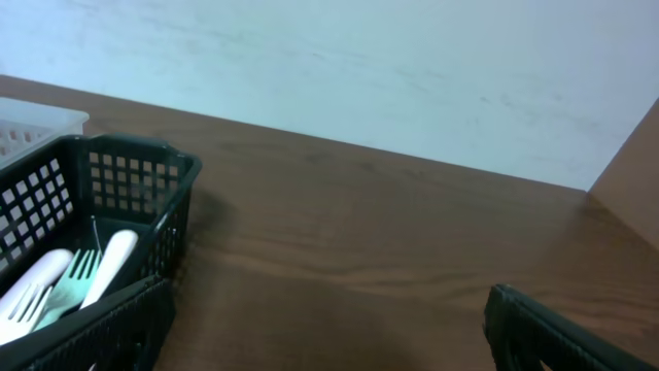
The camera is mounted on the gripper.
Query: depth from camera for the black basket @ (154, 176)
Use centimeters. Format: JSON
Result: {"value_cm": 32.0}
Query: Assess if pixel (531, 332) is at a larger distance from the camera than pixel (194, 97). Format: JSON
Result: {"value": false}
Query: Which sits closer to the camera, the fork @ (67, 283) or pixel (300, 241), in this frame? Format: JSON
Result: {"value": "fork @ (67, 283)"}
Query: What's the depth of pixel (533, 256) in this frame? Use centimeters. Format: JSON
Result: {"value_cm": 43.2}
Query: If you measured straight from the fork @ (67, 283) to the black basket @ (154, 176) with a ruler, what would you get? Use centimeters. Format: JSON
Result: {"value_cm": 11.1}
